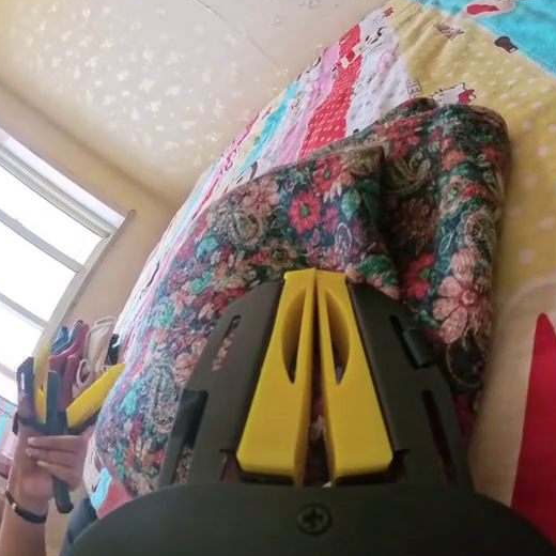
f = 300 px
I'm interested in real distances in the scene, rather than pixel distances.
From point (222, 392) to point (506, 197) it is 0.173 metres.
Of point (61, 284) and point (312, 245), the camera is farther from point (61, 284).
How much farther point (213, 61) is than point (523, 245) from the camera: 1.274 metres.
In this photo, of point (506, 197) and point (222, 392), the more distant one is point (506, 197).
From where the picture was taken, point (355, 113) is about 0.389 metres away.
The Euclidean distance from point (61, 284) to point (355, 113) measures 2.222 metres.
